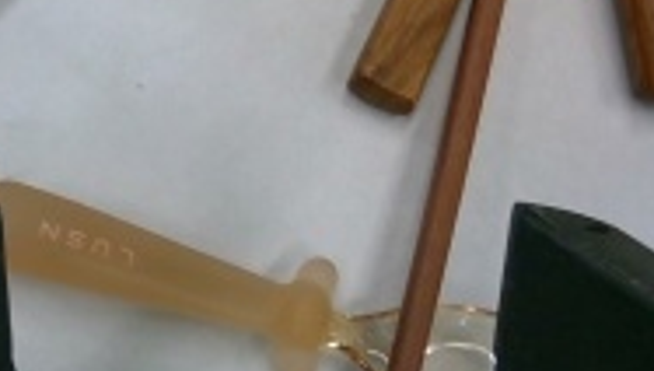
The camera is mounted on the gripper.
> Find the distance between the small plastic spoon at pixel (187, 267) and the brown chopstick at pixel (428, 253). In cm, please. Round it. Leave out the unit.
5
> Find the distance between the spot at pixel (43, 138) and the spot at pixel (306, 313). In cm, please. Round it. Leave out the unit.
7
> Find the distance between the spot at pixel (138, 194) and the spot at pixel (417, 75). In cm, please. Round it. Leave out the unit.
7
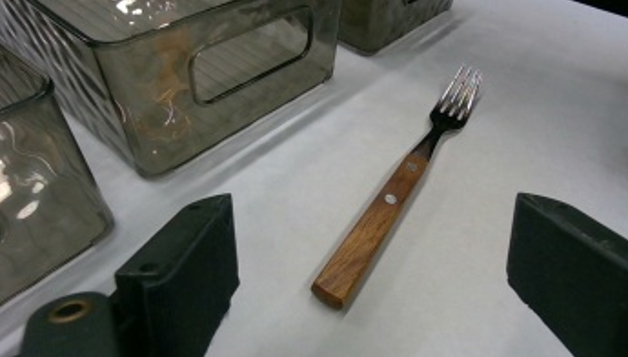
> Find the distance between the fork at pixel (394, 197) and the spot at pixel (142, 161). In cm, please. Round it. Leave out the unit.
13
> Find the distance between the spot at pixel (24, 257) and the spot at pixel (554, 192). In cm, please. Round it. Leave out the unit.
26
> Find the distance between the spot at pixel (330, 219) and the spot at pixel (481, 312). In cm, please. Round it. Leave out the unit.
8
